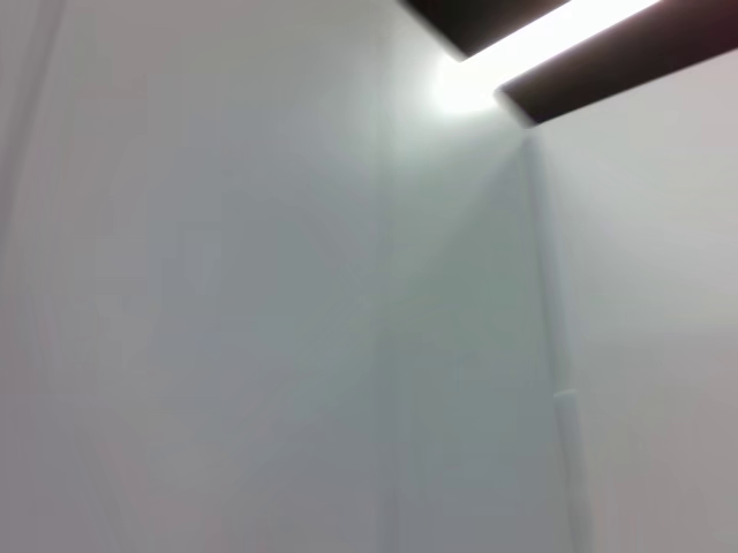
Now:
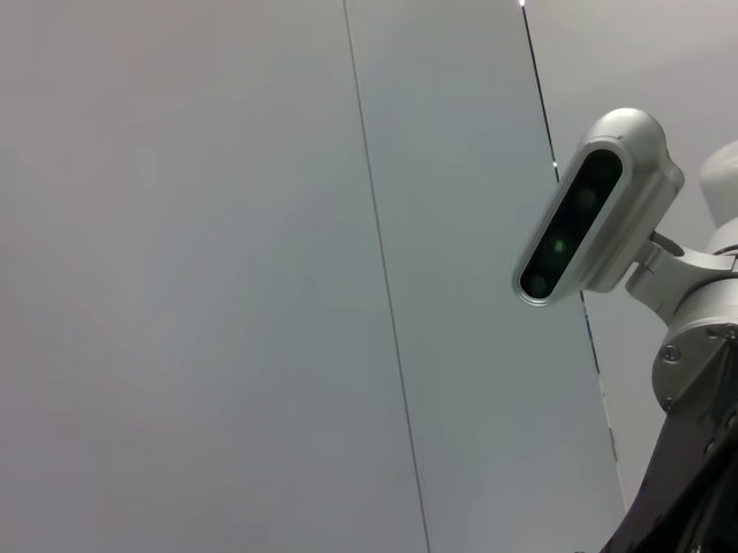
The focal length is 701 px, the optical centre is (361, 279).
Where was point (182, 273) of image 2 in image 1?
[164, 441]
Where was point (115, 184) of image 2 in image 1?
[128, 350]
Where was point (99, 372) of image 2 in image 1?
[63, 522]
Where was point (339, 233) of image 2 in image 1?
[319, 429]
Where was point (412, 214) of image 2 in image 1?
[391, 423]
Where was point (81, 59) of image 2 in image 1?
[130, 241]
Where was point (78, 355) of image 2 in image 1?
[49, 501]
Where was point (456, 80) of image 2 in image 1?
[454, 308]
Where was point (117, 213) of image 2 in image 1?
[122, 376]
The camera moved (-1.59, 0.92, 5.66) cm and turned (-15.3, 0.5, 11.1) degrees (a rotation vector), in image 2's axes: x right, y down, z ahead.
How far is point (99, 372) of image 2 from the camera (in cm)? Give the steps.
In image 1: (63, 522)
Lens distortion: small
Without the rotation = (63, 522) rotated by (15.3, -0.5, -11.1) degrees = (107, 377)
Disparity in x = 107 - 99 = 8 px, too small to triangulate
Estimated depth ≈ 44.3 cm
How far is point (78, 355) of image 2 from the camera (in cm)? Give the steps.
In image 1: (49, 501)
Lens distortion: small
Without the rotation = (49, 501) rotated by (15.3, -0.5, -11.1) degrees = (88, 361)
Disparity in x = 88 - 78 = 10 px
Pixels from centre = 88 - 361 = -273 px
Depth = (focal length × move right - pixels from centre × move ahead) / disparity = (701 × (-1.59) - (-273) × 5.66) / 10 = (-1114.59 - (-1545.18)) / 10 = 430.59 / 10 = 43.1 cm
